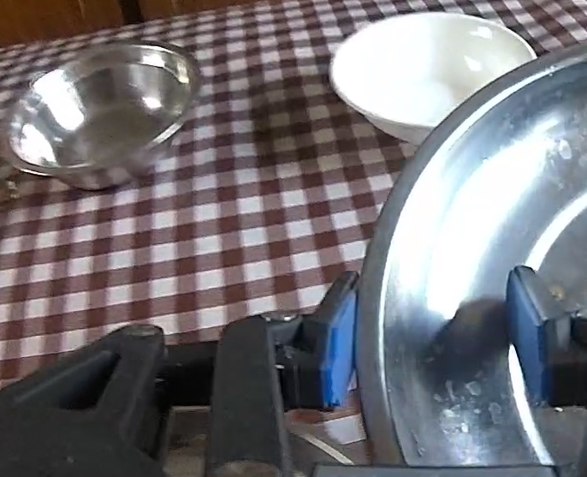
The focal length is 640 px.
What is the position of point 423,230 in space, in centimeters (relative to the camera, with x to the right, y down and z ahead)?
(3.2, -0.2, 15.8)

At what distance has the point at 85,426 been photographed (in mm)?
74

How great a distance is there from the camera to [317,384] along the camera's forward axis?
104 millimetres

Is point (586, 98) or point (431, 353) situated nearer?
point (431, 353)

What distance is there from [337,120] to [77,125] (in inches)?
8.59

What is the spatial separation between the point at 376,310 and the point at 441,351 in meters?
0.027

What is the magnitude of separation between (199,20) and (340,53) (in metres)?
0.241

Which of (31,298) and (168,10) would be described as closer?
(31,298)

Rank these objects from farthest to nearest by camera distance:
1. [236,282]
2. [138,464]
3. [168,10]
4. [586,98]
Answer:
[168,10] > [236,282] > [586,98] > [138,464]

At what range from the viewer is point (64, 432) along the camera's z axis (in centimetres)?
7.3

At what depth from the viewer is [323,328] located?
112 mm

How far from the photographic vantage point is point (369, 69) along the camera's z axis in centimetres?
47.1

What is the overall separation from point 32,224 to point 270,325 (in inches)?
15.75

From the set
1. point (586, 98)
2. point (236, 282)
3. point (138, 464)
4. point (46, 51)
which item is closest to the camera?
point (138, 464)

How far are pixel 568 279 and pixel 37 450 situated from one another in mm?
143

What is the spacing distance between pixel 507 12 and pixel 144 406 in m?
0.582

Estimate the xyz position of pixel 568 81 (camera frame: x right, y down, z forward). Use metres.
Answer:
(0.083, -0.047, 0.176)

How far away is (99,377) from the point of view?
9.4 centimetres

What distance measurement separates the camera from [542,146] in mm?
178

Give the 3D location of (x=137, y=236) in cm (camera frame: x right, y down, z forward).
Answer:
(-10.8, 0.1, 43.0)

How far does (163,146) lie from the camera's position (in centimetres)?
44.6

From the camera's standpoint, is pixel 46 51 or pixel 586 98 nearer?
pixel 586 98

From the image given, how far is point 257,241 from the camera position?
41.4cm
